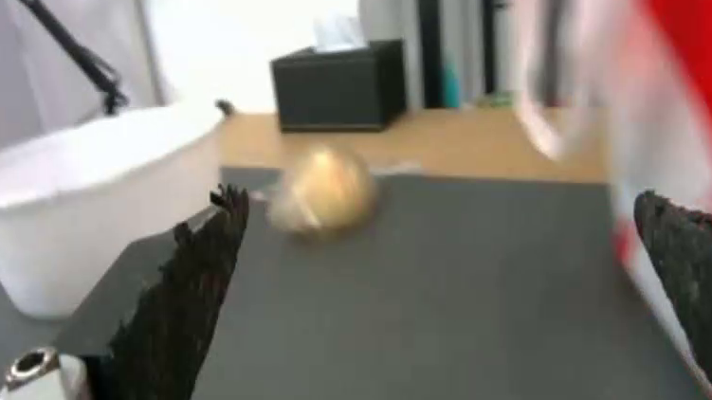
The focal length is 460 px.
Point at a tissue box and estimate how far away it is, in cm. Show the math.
Pixel: (351, 90)
Edges: (276, 92), (405, 84)
Size in the image = sqrt((405 - 276)**2 + (92 - 84)**2) = 129 px
Real size ~ 22.1 cm
Distance = focal length * real size / size in the image = 460 * 22.1 / 129 = 78.8 cm
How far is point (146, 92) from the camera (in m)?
1.051
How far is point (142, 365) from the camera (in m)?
0.079
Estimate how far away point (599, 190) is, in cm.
48.3
